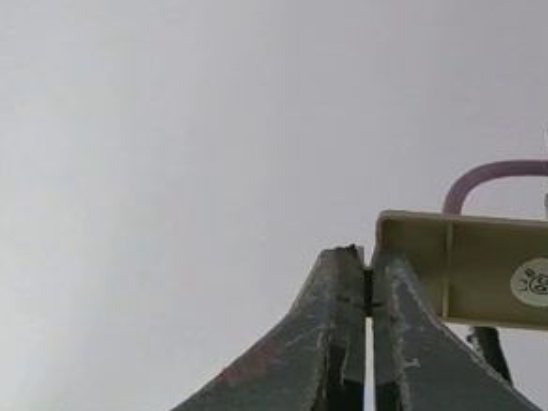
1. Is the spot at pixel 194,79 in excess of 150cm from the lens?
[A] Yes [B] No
[B]
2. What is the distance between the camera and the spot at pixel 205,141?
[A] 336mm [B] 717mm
[B]
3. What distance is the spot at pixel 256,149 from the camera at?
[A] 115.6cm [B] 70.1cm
[B]
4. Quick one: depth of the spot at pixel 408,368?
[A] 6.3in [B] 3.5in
[B]
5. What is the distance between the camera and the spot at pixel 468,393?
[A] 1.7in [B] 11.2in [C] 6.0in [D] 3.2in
[D]
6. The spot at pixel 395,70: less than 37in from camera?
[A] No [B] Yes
[B]
